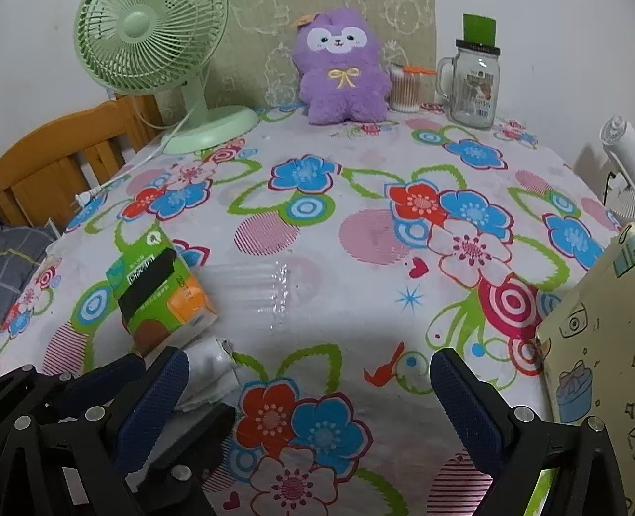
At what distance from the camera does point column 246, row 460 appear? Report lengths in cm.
11.6 centimetres
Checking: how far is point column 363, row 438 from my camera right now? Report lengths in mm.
122 millimetres
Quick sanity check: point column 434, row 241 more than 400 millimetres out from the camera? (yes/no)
No
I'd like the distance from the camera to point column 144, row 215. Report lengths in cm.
27.7 centimetres
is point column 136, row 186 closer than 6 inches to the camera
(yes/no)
No
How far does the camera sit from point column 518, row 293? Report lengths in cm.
17.0 centimetres
